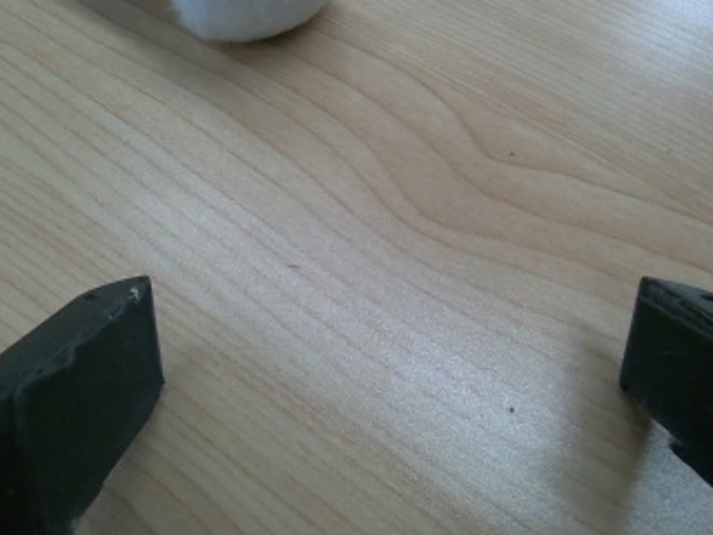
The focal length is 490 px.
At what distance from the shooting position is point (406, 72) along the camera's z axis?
0.137 metres

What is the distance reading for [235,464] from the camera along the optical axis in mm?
91

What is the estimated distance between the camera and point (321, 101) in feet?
0.433

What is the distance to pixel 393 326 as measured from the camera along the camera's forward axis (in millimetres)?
103

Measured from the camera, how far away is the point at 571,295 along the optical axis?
107 mm

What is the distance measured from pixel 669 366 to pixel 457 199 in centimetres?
5.8

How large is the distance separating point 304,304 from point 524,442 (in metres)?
0.052

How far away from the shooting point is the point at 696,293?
76mm

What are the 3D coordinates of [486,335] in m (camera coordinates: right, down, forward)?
(0.028, 0.014, 0.103)

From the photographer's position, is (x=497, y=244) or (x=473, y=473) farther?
(x=497, y=244)

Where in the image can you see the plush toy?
(243,12)

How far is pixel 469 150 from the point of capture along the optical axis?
125 mm

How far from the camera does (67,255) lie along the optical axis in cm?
11.0

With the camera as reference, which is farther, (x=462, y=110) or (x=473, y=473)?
(x=462, y=110)

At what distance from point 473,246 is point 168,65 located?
100mm

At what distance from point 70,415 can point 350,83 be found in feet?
0.355

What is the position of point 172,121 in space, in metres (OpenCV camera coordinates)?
(-0.049, -0.039, 0.128)
